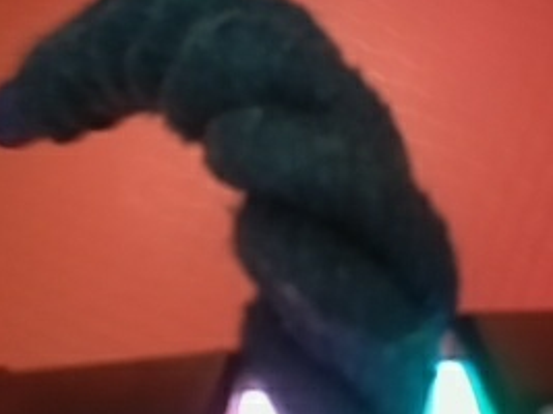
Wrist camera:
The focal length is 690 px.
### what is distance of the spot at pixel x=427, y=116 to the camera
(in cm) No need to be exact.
24 centimetres

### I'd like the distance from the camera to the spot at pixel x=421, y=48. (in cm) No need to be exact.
24 centimetres

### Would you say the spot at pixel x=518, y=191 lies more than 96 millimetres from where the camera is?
yes

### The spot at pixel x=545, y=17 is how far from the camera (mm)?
237 millimetres

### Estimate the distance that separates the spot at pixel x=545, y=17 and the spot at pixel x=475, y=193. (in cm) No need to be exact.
7 centimetres

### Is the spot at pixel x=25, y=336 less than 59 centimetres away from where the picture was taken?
yes

